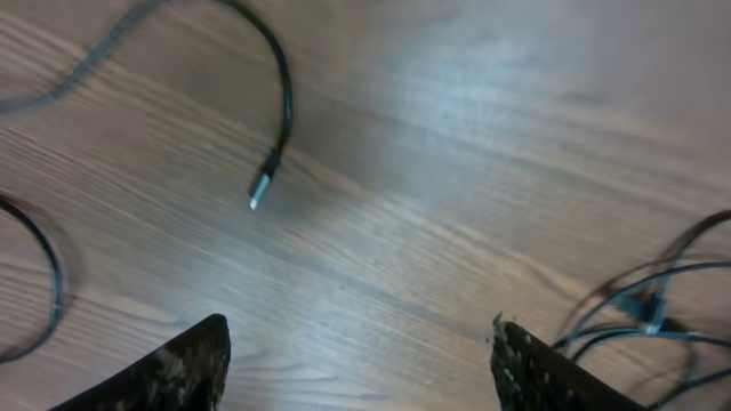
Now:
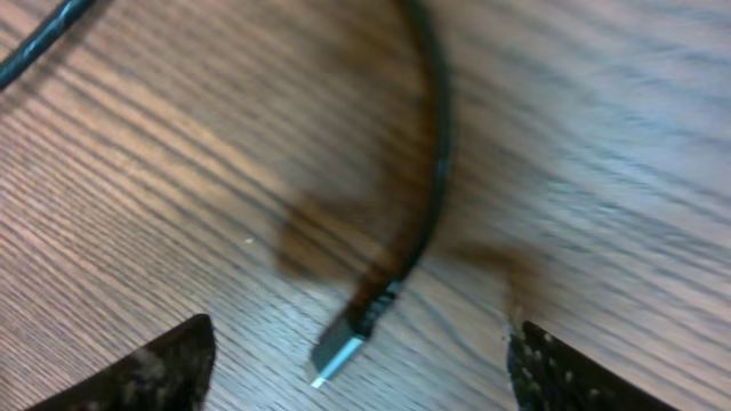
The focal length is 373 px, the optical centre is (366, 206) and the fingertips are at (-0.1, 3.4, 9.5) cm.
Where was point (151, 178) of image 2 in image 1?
[156, 122]
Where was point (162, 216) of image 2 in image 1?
[163, 140]
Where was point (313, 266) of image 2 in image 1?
[242, 153]
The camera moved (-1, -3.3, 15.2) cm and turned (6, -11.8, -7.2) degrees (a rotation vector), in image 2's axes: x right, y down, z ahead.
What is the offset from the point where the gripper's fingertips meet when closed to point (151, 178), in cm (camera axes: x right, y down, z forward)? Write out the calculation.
Match in image 1: (156, 122)
Lens distortion: small
Corrected for the turn = (156, 122) rotated by (-6, 11.8, 7.2) degrees = (259, 149)
Disparity in x = 259 − 151 = 108 px
Pixels from centre = 259 − 366 = -107 px
Depth = (focal length × move right − pixels from centre × move ahead) / disparity = (373 × (-1) − (-107) × 15.2) / 108 = (-373 − (-1626.4)) / 108 = 1253.4 / 108 = 11.6 cm
Right of the camera = (x − centre x) × depth / focal length = (151 − 366) × 11.6 / 373 = -6.7 cm
Down from the camera = (y − centre y) × depth / focal length = (178 − 206) × 11.6 / 373 = -0.9 cm
From the fingertips = (right, down, depth) − fingertips = (-6.7, -0.9, 11.6) − (-0.1, 3.4, 9.5) = (-6.6, -4.3, 2.1) cm
Between the fingers? no
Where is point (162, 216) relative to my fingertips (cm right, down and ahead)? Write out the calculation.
Match in image 1: (163, 140)
Lens distortion: small
Corrected for the turn = (163, 140) rotated by (-6, 11.8, 7.2) degrees = (262, 165)
Disparity in x = 262 − 162 = 100 px
Pixels from centre = 262 − 366 = -104 px
Depth = (focal length × move right − pixels from centre × move ahead) / disparity = (373 × (-1) − (-104) × 15.2) / 100 = (-373 − (-1580.8)) / 100 = 1207.8 / 100 = 12.1 cm
Right of the camera = (x − centre x) × depth / focal length = (162 − 366) × 12.1 / 373 = -6.6 cm
Down from the camera = (y − centre y) × depth / focal length = (216 − 206) × 12.1 / 373 = 0.3 cm
From the fingertips = (right, down, depth) − fingertips = (-6.6, 0.3, 12.1) − (-0.1, 3.4, 9.5) = (-6.5, -3.1, 2.6) cm
Between the fingers? no
